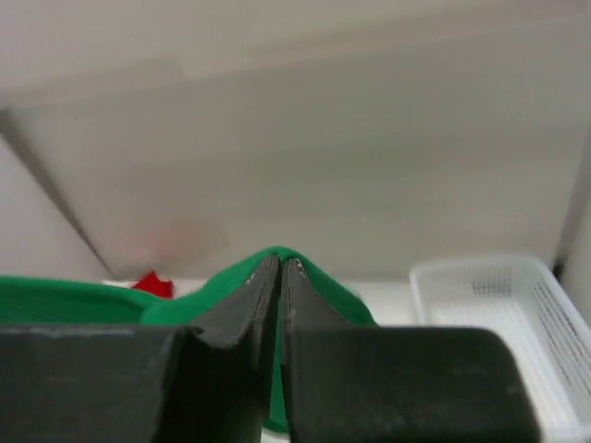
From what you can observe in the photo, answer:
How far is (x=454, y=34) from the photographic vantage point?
55.9cm

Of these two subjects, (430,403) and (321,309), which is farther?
(321,309)

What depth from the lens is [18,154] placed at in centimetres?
86.2

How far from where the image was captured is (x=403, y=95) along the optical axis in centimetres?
62.8

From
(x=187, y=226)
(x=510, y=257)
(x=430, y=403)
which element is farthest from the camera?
(x=187, y=226)

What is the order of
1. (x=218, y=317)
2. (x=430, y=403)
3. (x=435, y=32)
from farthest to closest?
(x=435, y=32), (x=218, y=317), (x=430, y=403)

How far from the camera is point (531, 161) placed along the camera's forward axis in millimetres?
657

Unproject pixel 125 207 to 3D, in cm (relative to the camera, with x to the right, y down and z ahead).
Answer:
(-42.8, -5.0, 90.2)

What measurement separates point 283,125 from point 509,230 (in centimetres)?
51.6

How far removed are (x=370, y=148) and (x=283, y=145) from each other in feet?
0.561

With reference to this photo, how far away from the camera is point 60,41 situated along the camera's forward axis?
2.226 feet

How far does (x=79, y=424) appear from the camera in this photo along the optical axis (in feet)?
0.097

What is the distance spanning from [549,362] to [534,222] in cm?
26.9

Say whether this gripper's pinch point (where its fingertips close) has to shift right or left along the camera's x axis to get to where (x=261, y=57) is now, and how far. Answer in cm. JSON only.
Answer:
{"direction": "left", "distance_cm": 5.4}

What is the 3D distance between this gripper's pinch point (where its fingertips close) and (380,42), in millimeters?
559

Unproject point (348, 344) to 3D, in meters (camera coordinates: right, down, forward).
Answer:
(0.005, 0.011, 0.034)

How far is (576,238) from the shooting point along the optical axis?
27.78 inches

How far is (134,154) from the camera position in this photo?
2.633ft

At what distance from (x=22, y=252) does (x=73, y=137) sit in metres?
0.338

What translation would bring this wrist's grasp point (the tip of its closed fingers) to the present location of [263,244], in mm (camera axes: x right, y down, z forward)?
(-72, 25, 740)

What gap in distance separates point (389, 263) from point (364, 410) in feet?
2.822

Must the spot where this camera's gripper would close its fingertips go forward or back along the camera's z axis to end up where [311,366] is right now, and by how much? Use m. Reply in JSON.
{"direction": "back", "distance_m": 0.115}

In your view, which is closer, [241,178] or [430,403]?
[430,403]

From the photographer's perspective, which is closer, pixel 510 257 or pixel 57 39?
pixel 57 39

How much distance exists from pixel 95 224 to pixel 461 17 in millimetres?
942

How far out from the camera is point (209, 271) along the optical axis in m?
0.983

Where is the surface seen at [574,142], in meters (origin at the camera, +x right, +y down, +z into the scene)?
(0.487, -0.147, 0.623)
